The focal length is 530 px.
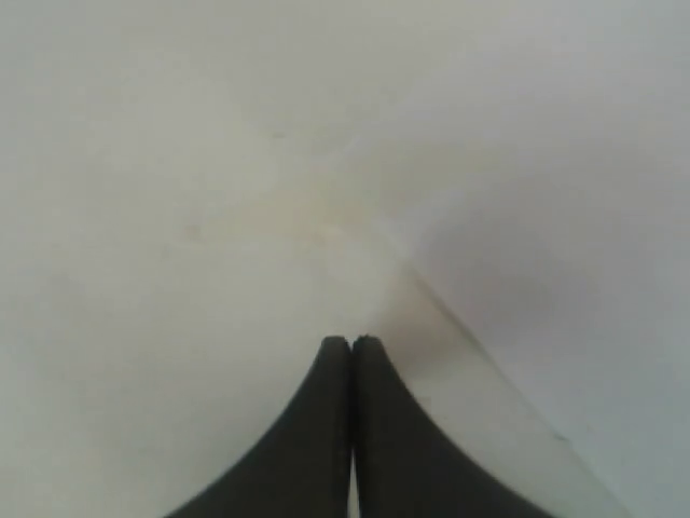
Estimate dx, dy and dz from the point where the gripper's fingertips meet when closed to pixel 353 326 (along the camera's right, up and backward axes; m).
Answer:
(0.001, 0.007, -0.023)

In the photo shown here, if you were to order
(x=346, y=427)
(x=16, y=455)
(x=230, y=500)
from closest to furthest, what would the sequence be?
(x=230, y=500)
(x=346, y=427)
(x=16, y=455)

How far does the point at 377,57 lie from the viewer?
16.4 centimetres

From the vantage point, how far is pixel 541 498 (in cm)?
13.4

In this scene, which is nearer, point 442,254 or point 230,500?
point 230,500

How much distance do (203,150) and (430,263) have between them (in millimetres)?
73

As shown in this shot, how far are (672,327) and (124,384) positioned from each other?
0.146 meters

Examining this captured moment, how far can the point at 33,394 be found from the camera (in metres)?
0.136

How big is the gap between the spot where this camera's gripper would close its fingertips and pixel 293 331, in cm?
2.8

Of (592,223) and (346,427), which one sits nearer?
(346,427)

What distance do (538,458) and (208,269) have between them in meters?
0.099

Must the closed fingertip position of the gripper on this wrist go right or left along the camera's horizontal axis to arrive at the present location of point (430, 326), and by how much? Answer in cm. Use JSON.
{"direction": "right", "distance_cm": 2.2}

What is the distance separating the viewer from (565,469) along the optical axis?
136 mm

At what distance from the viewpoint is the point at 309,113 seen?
0.159 metres

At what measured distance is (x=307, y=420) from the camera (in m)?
0.082

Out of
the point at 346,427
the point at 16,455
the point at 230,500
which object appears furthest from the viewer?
the point at 16,455

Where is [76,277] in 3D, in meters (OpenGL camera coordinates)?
(-0.072, -0.012, -0.144)

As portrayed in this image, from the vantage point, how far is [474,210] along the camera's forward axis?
0.152 m

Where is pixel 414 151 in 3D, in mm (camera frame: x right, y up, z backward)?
(21, 25, -156)

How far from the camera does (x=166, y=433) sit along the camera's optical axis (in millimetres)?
135

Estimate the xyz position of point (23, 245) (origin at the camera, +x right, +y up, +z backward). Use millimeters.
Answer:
(-87, -3, -146)

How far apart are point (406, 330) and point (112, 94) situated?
0.362ft

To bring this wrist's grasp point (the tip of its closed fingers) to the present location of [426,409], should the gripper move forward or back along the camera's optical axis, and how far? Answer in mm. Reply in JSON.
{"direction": "forward", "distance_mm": 18}

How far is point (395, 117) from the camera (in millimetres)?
159

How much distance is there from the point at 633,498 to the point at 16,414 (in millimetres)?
156

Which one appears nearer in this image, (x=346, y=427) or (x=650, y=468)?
(x=346, y=427)
